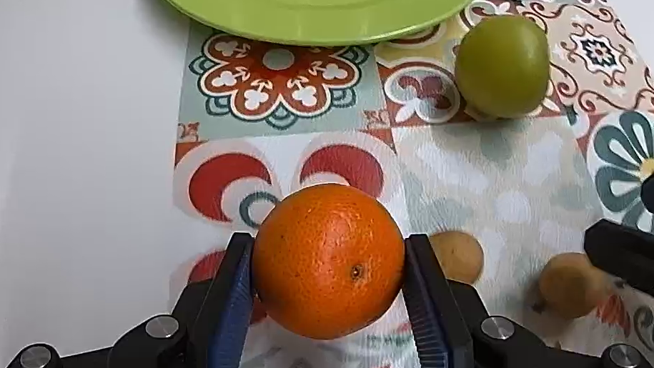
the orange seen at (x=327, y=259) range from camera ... 0.10 metres
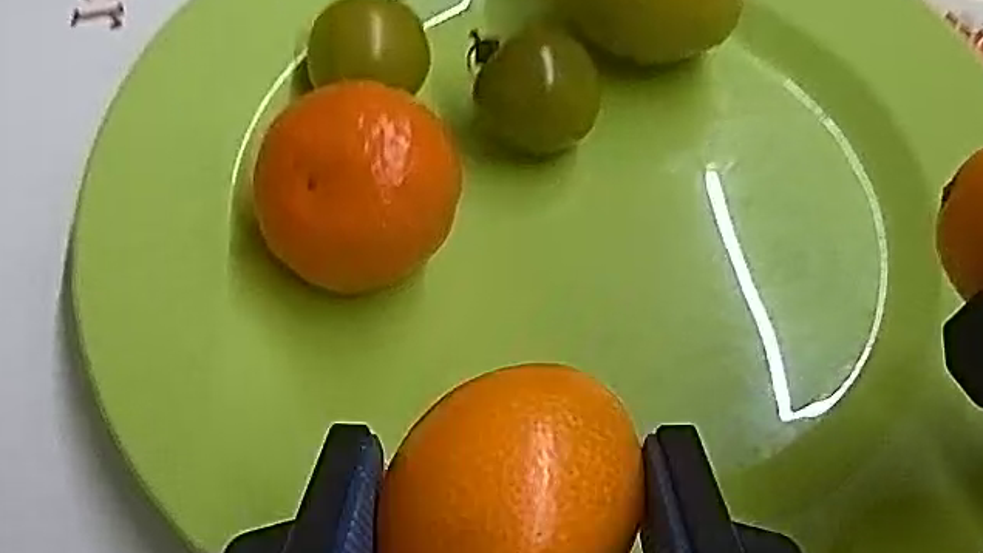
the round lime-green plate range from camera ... 0.20 metres
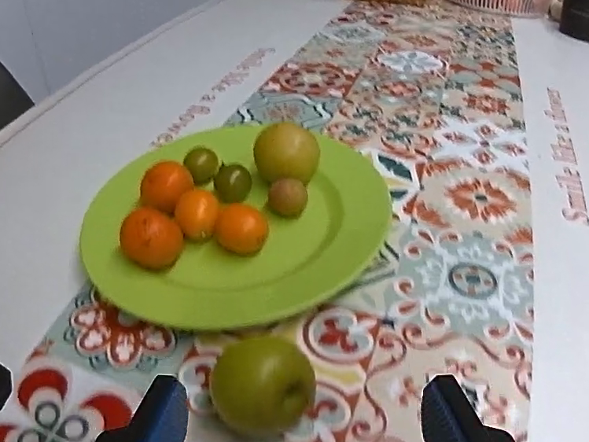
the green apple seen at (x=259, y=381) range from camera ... 0.20 metres
